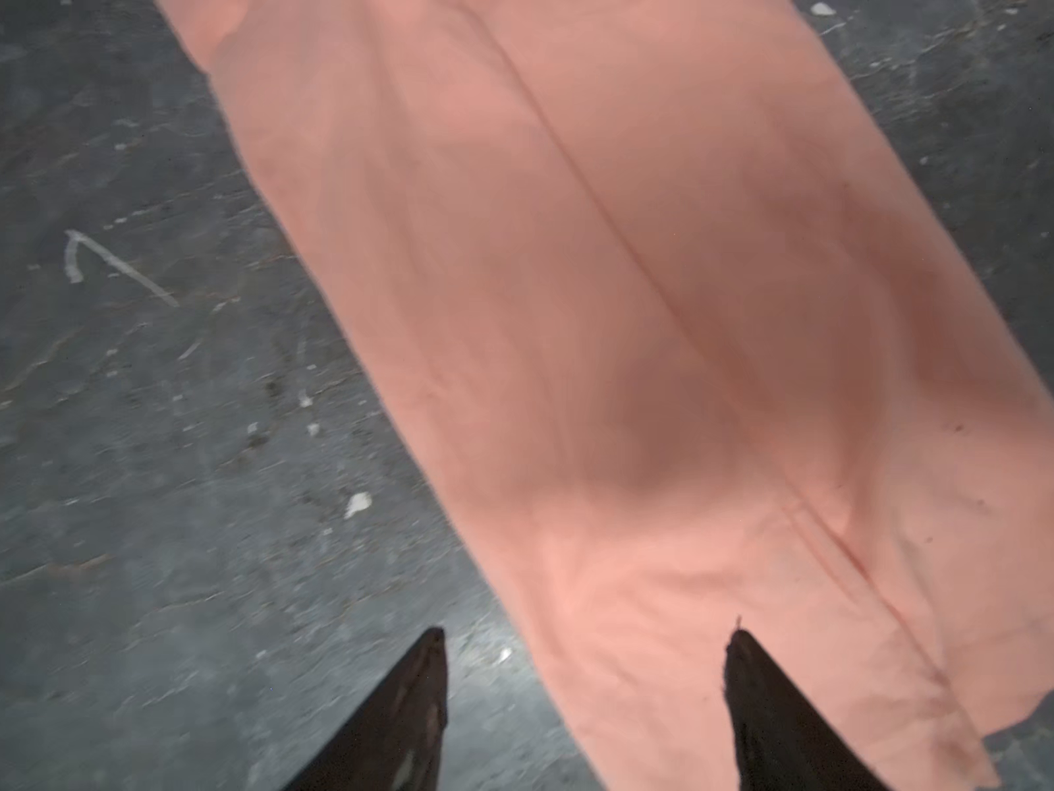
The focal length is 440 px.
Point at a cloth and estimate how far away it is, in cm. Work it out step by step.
Pixel: (719, 405)
Edges: (431, 483), (909, 178)
Apparent size = sqrt((909 - 431)^2 + (483 - 178)^2) = 567 px
True size: about 23.4 cm
Distance from the camera = focal length * true size / apparent size = 440 * 23.4 / 567 = 18.2 cm
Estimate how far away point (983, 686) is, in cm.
17.3
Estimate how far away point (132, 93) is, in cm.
21.6
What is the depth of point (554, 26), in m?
0.195
